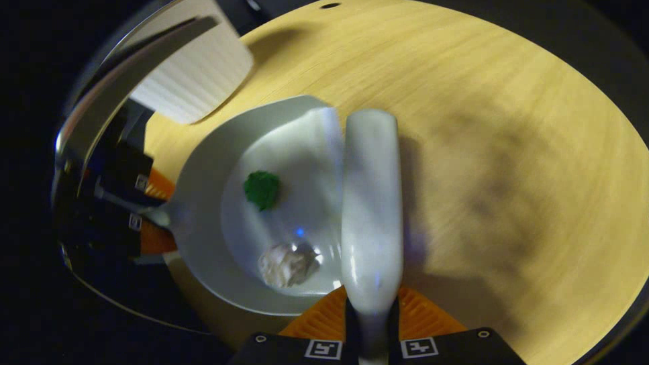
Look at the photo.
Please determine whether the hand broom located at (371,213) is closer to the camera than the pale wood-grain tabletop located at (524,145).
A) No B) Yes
B
